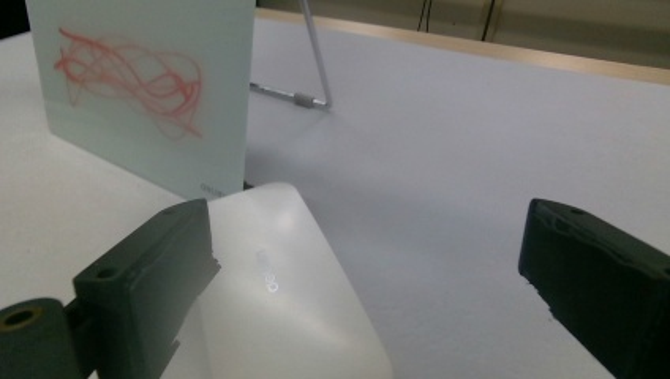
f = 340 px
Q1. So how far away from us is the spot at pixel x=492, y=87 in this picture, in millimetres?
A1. 329 millimetres

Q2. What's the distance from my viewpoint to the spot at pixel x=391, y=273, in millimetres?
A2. 183 millimetres

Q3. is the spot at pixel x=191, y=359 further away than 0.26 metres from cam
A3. no

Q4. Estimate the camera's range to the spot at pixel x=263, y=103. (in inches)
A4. 12.5 inches

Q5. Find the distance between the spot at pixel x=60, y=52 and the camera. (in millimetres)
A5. 246 millimetres

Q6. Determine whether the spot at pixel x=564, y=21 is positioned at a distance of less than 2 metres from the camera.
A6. yes

